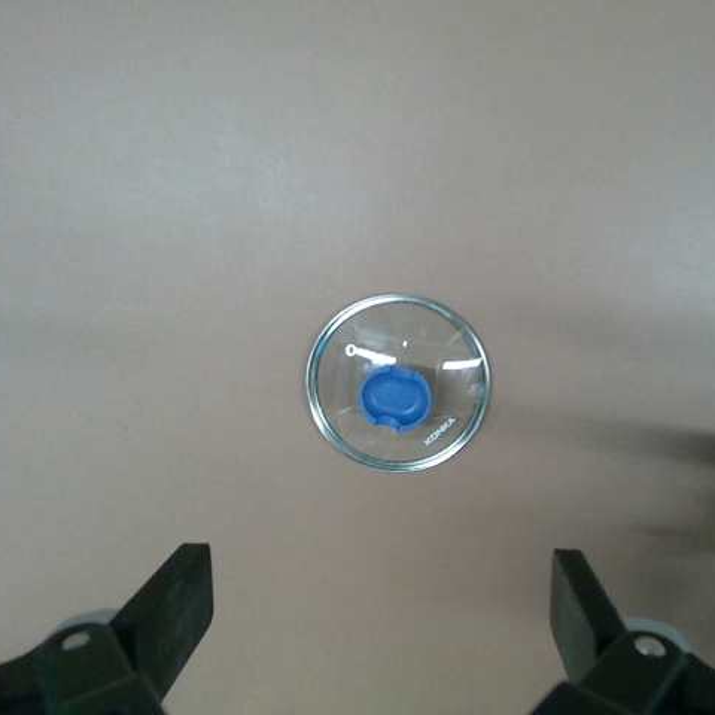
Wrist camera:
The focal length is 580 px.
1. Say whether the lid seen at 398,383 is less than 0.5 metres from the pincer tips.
Yes
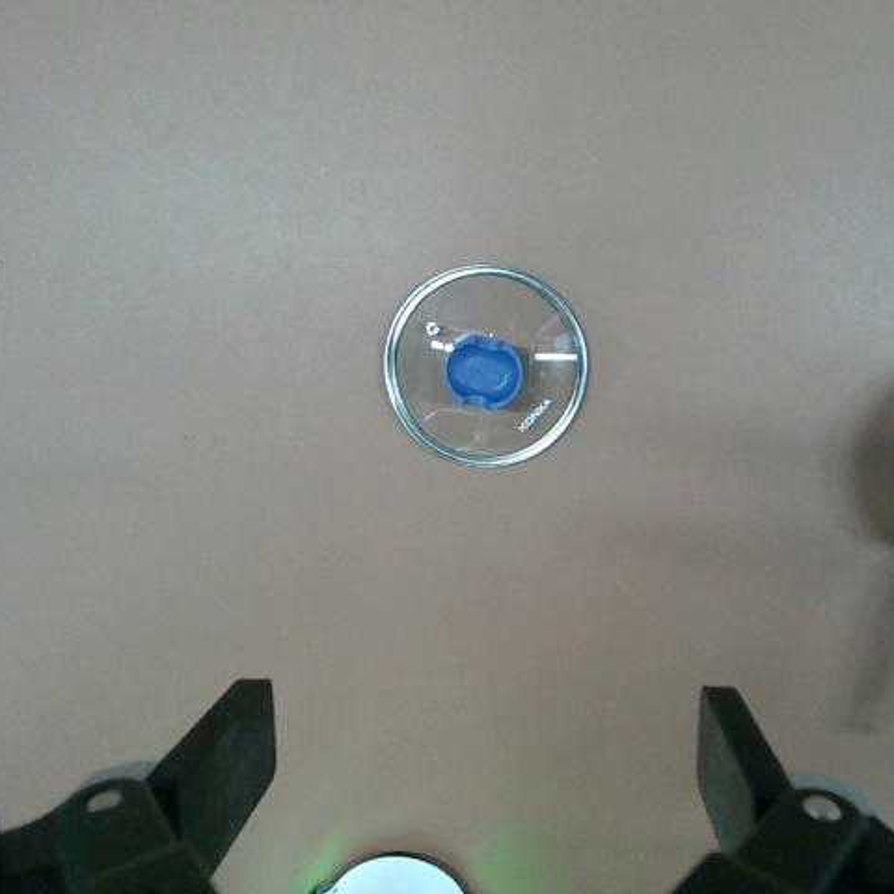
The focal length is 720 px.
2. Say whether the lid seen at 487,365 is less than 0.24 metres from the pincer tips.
No
